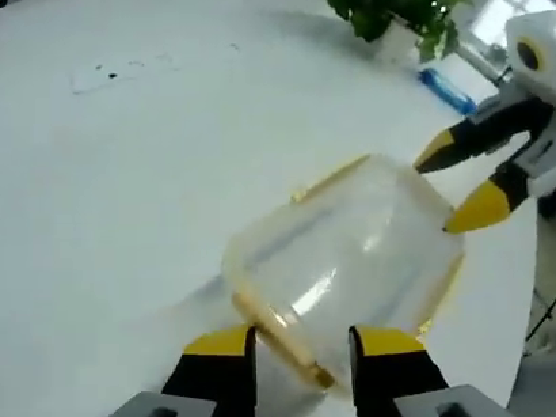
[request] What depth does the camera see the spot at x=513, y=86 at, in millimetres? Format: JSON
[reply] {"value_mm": 165}
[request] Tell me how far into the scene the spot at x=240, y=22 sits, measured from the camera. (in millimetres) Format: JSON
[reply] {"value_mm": 498}
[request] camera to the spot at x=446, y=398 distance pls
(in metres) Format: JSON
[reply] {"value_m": 0.051}
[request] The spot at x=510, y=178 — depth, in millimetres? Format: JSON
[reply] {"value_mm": 145}
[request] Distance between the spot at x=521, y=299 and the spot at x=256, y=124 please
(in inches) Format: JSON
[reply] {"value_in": 16.5}
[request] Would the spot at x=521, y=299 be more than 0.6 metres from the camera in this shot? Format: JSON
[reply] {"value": false}
